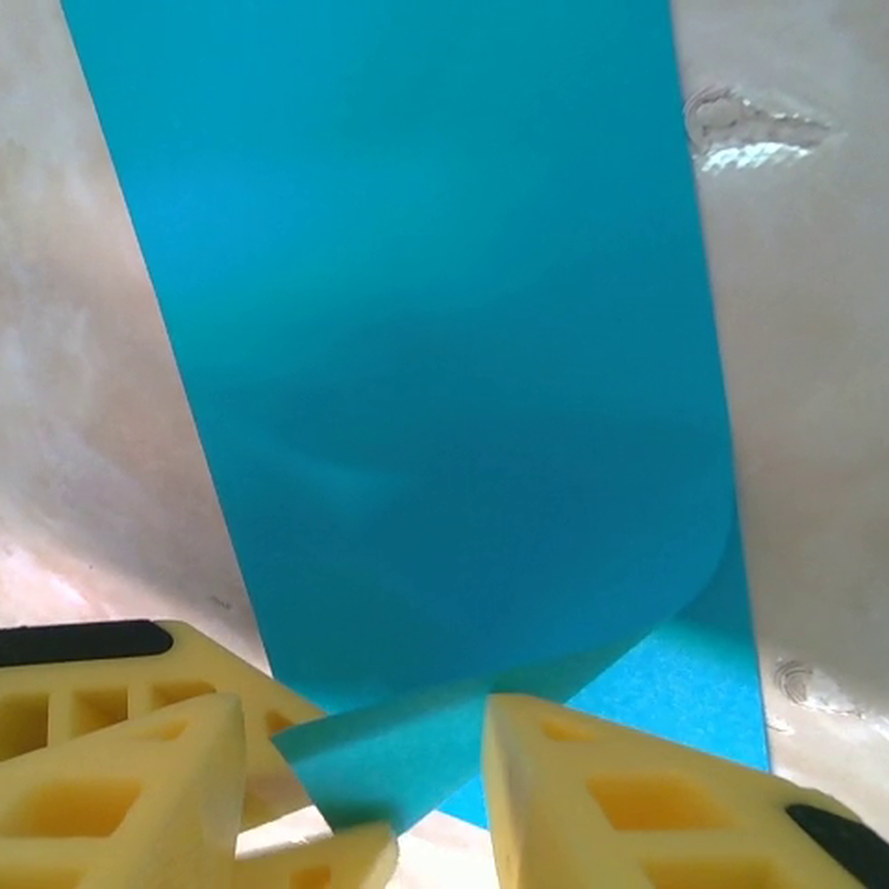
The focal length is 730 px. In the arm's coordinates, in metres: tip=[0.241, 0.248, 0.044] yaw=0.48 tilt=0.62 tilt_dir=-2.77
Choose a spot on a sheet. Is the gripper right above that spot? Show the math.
Sheet: at (436, 371)
Spot straight below the gripper: (369, 724)
Error right in the picture ≈ -0.011 m, after correcting for the viewing angle (in raw pixels, the point is right of the landing spot)
Error up in the picture ≈ 0.037 m
Picture right, in the arm's axes = (cos(yaw), sin(yaw)) = (cos(0.48), sin(0.48)) = (0.887, 0.462)
Picture up, in the arm's axes = (-sin(yaw), cos(yaw)) = (-0.462, 0.887)
Move = error right × picture right + error up × picture up = -0.011 × (0.887, 0.462) + 0.037 × (-0.462, 0.887) = (-0.027, 0.028) m
Target = tip + move = (0.241, 0.248) + (-0.027, 0.028) = (0.214, 0.276) m
Length of the move = √((-0.027)² + 0.028²) = 0.039 m
Lined up (within 0.02 m)? 0.039 ≥ 0.02, so no
